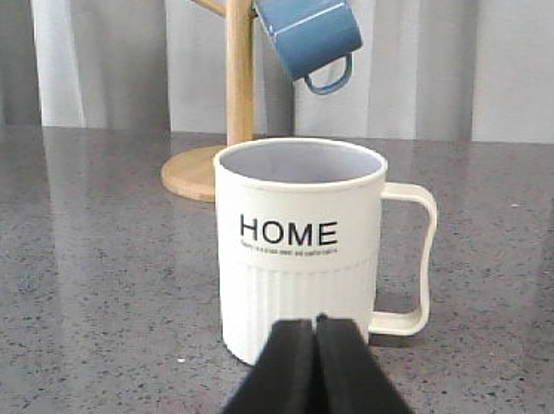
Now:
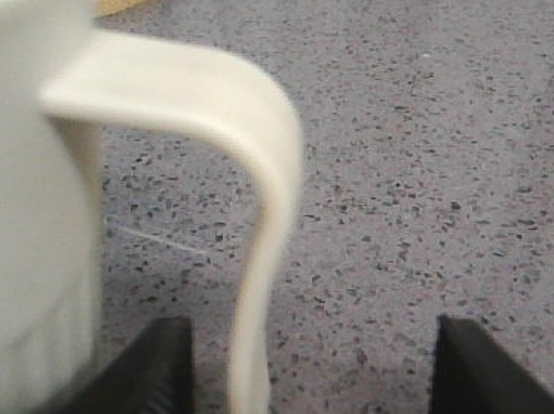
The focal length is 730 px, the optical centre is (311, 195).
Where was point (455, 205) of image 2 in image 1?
[488, 269]
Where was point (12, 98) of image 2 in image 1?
[383, 194]
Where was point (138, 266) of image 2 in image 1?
hidden
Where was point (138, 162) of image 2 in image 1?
hidden
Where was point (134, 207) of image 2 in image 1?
hidden
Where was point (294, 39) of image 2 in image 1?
[395, 205]
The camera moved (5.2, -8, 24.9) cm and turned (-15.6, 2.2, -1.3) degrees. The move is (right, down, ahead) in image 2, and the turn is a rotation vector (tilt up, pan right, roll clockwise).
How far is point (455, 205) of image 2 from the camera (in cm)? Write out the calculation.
In image 1: (488, 269)
Lens distortion: small
Corrected for the turn = (488, 269) rotated by (15.6, -2.2, 1.3) degrees = (460, 73)
Shift in y = 73 − 205 = -132 px
Pixels from centre = 73 − 195 = -122 px
Depth = (focal length × move down − pixels from centre × move ahead) / shift = (730 × (-8) − (-122) × 24.9) / (-132) = (-5840 − (-3037.8)) / (-132) = -2802.2 / (-132) = 21.2 cm
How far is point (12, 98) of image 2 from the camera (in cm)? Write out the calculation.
In image 1: (383, 194)
Lens distortion: small
Corrected for the turn = (383, 194) rotated by (15.6, -2.2, 1.3) degrees = (359, -8)
Shift in x = 359 − 12 = 347 px
Pixels from centre = 359 − 311 = 48 px
Depth = (focal length × move right − pixels from centre × move ahead) / shift = (730 × 5.2 − 48 × 24.9) / 347 = (3796 − 1195.2) / 347 = 2600.8 / 347 = 7.5 cm
